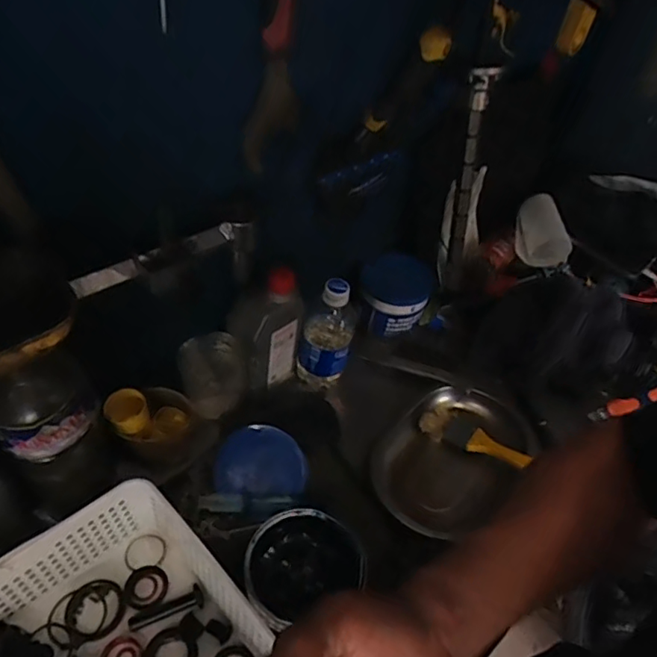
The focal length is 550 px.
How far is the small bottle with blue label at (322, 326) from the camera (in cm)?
67.8
